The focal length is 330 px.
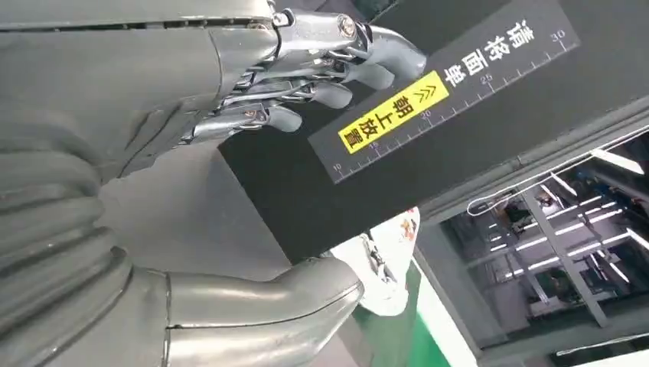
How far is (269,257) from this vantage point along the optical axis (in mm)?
347

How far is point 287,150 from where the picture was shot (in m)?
0.336

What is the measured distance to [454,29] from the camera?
25.5cm

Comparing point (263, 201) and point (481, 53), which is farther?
point (263, 201)

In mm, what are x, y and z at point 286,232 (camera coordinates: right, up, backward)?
(-40, -50, -361)

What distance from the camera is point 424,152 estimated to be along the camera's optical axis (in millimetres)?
287

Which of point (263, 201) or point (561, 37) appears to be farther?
point (263, 201)

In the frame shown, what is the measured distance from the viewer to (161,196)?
10.82 inches

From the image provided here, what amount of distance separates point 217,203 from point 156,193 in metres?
0.064

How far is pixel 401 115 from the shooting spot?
286mm

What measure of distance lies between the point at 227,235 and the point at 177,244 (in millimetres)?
57

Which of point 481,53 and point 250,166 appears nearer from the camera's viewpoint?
point 481,53

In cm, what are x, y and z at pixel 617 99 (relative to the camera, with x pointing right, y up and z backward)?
(20.6, 6.1, -23.1)

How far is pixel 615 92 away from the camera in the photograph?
0.230 m

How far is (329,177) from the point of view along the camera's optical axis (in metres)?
0.326

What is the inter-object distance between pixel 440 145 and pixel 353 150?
76 millimetres

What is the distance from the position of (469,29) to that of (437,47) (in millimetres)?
26

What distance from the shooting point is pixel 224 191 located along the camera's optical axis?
34.2 centimetres

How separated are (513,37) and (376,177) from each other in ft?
0.498

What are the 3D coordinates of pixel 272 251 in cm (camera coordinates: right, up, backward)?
(-5.5, -7.0, -35.6)

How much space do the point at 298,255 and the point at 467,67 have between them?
244 mm
